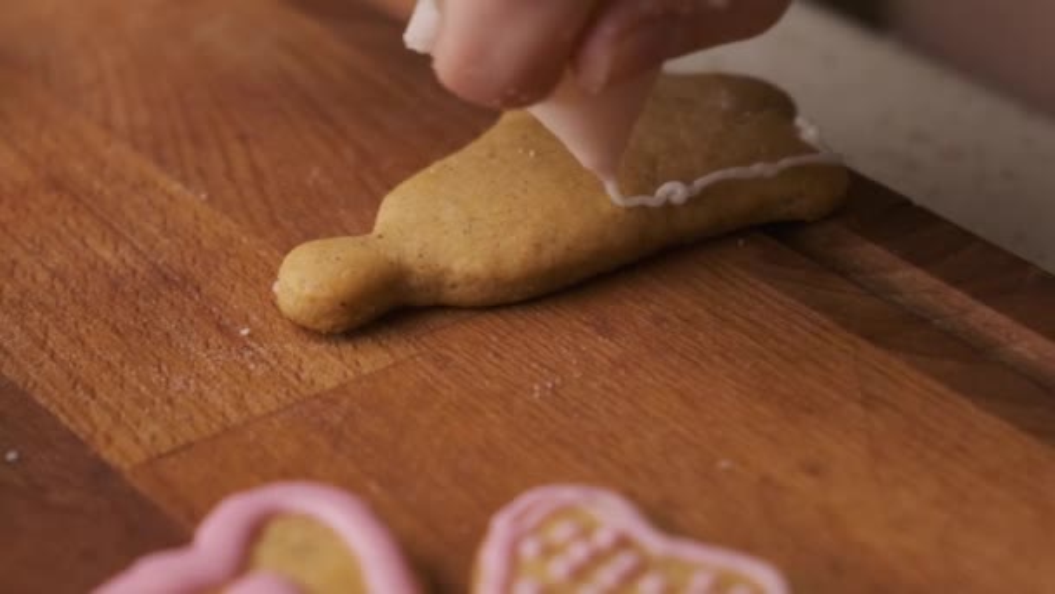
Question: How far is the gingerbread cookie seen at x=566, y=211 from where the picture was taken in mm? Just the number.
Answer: 322

